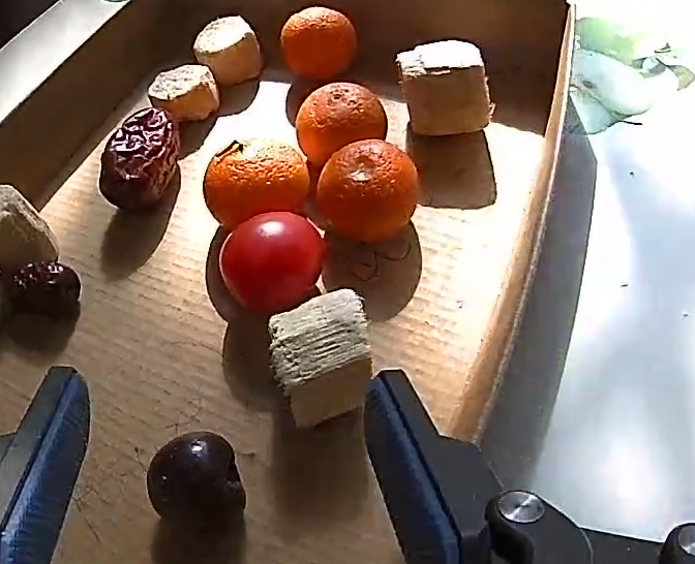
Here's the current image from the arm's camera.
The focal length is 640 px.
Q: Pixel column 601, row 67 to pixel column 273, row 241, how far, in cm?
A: About 17.3 cm, straight-line.
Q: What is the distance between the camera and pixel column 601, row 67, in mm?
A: Close to 254 mm.
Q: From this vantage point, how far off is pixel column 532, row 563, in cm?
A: The depth is 7.5 cm.
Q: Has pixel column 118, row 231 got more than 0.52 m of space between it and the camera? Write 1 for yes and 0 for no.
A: 0
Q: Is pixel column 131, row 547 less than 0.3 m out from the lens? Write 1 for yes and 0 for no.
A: 1
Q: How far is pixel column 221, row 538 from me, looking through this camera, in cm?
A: 16.0 cm.
